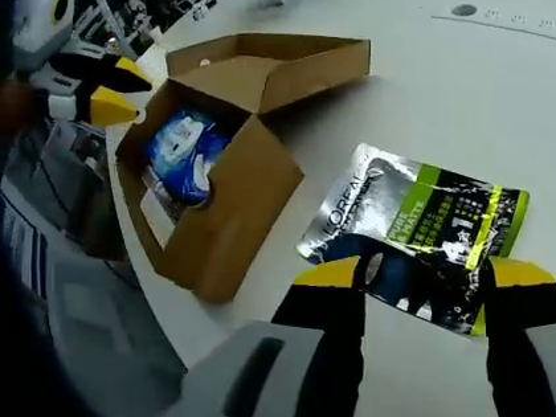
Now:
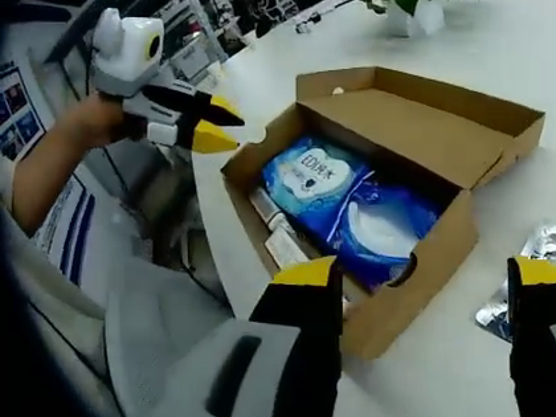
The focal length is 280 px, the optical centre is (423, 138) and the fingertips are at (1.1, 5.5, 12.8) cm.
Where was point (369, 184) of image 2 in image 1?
[211, 135]
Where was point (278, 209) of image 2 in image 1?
[158, 178]
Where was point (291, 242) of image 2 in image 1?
[154, 197]
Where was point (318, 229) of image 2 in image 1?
[176, 183]
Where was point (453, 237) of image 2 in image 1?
[259, 165]
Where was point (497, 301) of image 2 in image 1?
[315, 231]
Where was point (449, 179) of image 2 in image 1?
[245, 108]
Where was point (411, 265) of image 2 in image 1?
[211, 189]
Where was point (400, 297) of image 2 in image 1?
[212, 223]
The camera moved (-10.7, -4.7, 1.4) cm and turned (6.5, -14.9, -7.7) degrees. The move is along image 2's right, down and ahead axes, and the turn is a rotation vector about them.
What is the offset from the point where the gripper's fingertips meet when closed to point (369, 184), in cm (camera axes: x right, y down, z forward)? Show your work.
Same point in image 1: (211, 135)
Lens distortion: too large to triangulate
Depth ≈ 27.8 cm
Right of the camera ≈ -5.6 cm
Down from the camera ≈ 4.8 cm
From the fingertips = (right, down, depth) − fingertips = (-5.6, 4.8, 27.8) − (1.1, 5.5, 12.8) = (-6.7, -0.7, 15.0) cm
If I closed now, would that point be between the fingertips? no
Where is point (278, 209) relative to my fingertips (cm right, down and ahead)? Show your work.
Same point in image 1: (158, 178)
Lens distortion: too large to triangulate
Depth ≈ 30.6 cm
Right of the camera ≈ -18.1 cm
Down from the camera ≈ 8.9 cm
From the fingertips = (right, down, depth) − fingertips = (-18.1, 8.9, 30.6) − (1.1, 5.5, 12.8) = (-19.2, 3.4, 17.8) cm
If I closed now, would that point be between the fingertips? no
